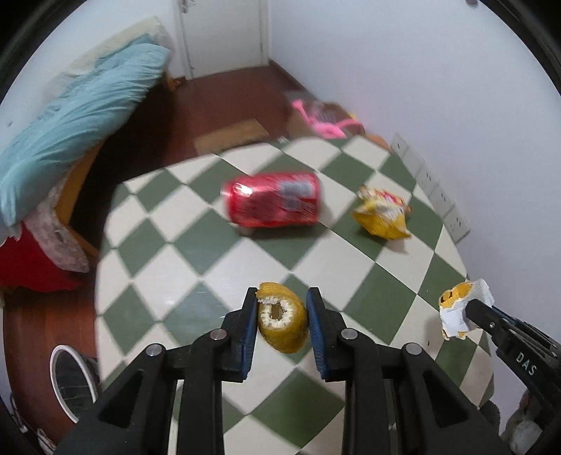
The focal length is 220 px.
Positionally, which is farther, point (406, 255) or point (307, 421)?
point (406, 255)

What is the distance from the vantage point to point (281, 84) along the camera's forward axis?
1588 mm

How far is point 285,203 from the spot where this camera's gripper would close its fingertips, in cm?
15.5

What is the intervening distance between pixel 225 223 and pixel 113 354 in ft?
0.88

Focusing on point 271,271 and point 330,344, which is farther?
point 271,271

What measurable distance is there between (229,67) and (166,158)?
1710mm

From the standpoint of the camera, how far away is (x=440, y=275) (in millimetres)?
263

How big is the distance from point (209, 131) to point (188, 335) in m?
1.29

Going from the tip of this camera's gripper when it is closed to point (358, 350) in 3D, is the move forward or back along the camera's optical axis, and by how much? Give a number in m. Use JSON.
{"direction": "back", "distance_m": 0.065}

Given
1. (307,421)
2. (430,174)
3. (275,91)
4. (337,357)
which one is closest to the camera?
(337,357)

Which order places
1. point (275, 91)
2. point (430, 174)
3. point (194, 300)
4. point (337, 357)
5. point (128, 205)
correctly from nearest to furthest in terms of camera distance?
1. point (337, 357)
2. point (194, 300)
3. point (128, 205)
4. point (430, 174)
5. point (275, 91)

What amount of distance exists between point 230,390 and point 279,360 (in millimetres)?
71

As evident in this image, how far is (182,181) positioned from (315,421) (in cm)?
42.2

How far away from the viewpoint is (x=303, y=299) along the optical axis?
0.837 ft

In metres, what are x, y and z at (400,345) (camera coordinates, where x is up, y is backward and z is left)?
(-0.138, -0.222, -0.151)

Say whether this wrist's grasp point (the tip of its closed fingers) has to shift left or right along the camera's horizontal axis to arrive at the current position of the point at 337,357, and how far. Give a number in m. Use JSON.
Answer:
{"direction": "right", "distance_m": 0.020}

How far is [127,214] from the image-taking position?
1.046 ft

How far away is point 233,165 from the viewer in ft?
1.22

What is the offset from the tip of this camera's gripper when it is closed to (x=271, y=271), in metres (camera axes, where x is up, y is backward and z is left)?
(-0.008, -0.143, 0.014)

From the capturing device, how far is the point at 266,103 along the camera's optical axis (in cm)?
139.3

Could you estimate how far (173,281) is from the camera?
26.6 centimetres

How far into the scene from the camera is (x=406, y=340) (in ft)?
0.74

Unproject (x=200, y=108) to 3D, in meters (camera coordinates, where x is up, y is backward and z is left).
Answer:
(1.014, -1.371, 0.637)

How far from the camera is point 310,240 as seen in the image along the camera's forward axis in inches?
11.58

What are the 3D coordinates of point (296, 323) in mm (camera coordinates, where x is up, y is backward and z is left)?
(-42, -100, -7)

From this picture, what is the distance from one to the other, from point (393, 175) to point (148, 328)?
0.47m

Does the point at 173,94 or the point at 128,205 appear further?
the point at 173,94
